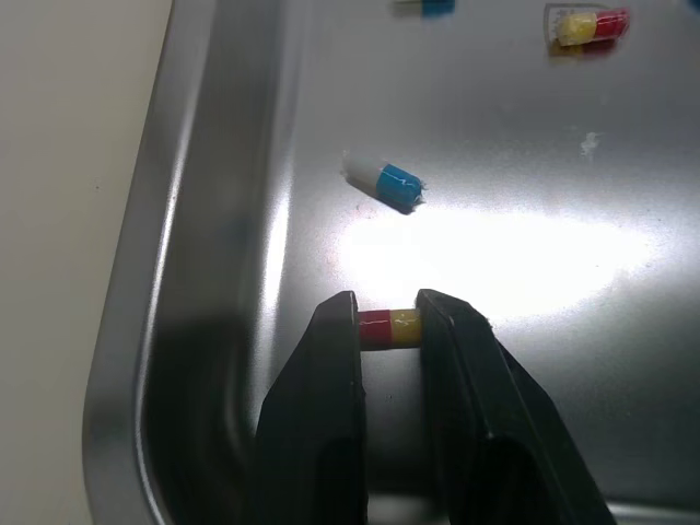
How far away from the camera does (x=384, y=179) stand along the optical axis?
0.110 meters

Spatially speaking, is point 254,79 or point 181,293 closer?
point 181,293

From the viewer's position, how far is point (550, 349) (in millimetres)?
103

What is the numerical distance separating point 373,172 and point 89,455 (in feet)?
0.290

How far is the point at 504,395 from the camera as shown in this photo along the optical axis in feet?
0.207

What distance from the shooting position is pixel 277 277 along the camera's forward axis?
0.113 metres

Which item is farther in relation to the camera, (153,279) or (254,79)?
(254,79)

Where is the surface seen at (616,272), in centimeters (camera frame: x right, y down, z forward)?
(6.5, 0.3, 10.7)

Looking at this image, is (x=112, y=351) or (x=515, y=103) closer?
(x=112, y=351)

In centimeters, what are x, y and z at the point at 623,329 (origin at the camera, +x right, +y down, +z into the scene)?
(6.4, 1.6, 10.3)

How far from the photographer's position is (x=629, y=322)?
0.338ft

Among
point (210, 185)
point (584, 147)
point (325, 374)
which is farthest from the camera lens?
point (584, 147)

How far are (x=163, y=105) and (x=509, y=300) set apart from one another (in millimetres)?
93

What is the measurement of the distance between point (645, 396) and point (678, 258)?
36 mm

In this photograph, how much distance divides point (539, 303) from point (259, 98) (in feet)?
0.299

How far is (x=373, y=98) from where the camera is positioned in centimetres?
12.8

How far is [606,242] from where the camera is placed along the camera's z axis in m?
0.109

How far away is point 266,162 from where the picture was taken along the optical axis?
0.119m

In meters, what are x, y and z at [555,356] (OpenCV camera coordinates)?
(0.047, 0.022, 0.102)

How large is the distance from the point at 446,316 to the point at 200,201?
5.7cm

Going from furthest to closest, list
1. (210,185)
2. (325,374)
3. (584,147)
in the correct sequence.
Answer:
(584,147), (210,185), (325,374)

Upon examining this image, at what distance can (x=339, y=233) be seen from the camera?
11.5cm

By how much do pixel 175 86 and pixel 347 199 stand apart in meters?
0.049
